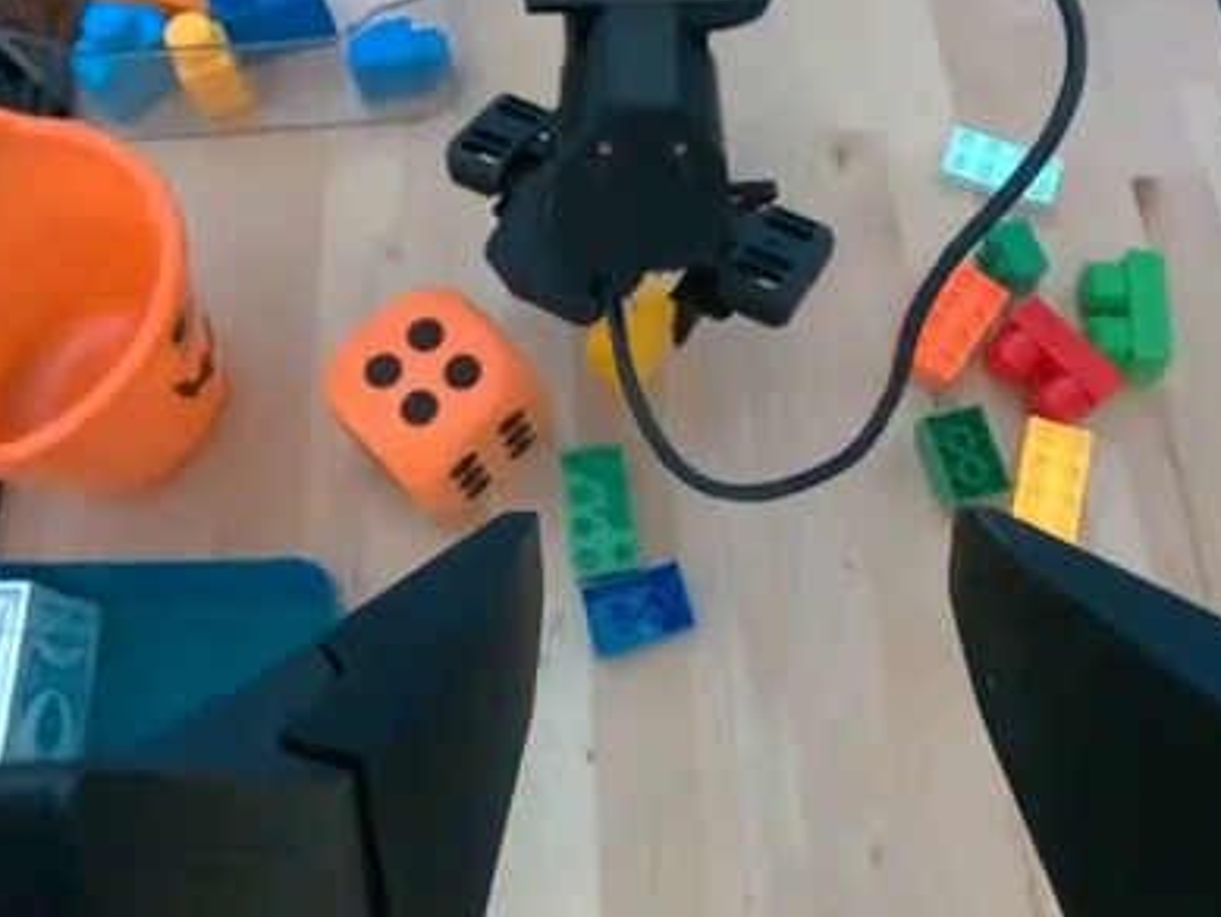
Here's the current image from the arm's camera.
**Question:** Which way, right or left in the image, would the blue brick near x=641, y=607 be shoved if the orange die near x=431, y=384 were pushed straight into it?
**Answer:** Right

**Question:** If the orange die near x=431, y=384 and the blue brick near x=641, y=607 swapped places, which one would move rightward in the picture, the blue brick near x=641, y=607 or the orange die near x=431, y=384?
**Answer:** The orange die

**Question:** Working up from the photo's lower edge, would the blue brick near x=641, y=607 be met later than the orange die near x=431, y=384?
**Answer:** No

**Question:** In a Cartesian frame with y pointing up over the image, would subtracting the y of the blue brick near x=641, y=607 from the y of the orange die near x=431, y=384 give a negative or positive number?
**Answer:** Positive

